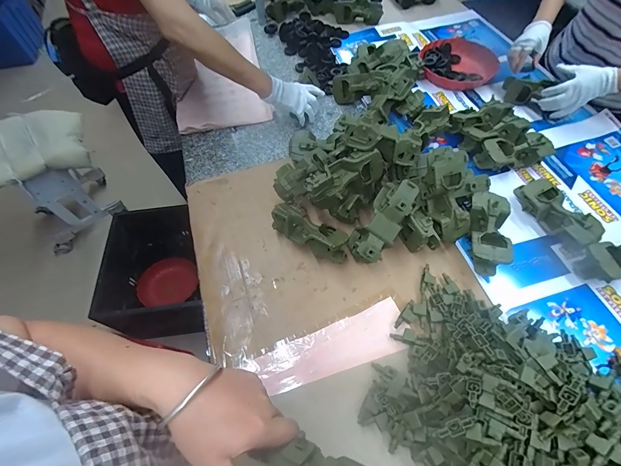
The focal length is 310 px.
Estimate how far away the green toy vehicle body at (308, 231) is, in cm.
68.7
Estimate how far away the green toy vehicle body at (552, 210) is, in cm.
68.7
